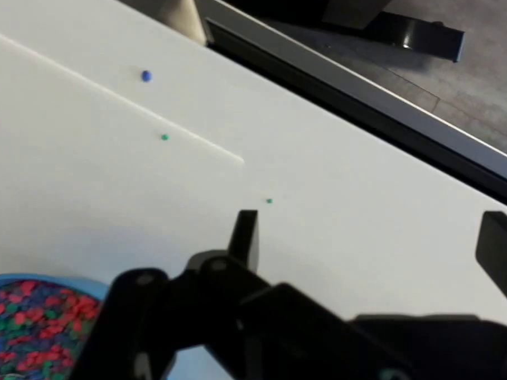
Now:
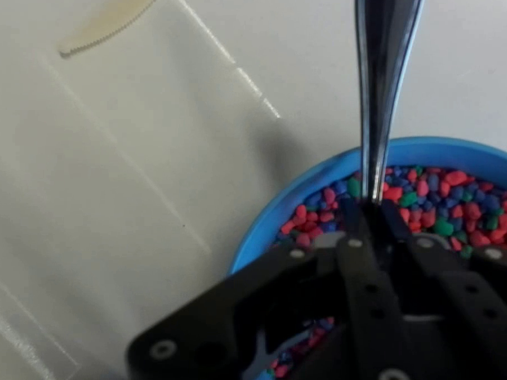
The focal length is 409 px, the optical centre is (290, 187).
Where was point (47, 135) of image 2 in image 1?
out of view
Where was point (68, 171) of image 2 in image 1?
out of view
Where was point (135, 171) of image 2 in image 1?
out of view
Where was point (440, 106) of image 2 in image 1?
[45, 216]
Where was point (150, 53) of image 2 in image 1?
out of view
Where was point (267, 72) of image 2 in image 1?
out of view
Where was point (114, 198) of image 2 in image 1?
out of view
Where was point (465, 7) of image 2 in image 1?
[24, 145]
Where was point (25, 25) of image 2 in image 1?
out of view
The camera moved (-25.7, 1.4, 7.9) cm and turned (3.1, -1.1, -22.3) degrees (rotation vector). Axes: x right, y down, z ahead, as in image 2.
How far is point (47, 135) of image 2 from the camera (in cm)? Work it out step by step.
Match in image 1: out of view, so can't triangulate
Estimated depth ≈ 24.2 cm
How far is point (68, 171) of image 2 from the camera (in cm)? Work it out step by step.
Match in image 1: out of view, so can't triangulate
Estimated depth ≈ 24.4 cm
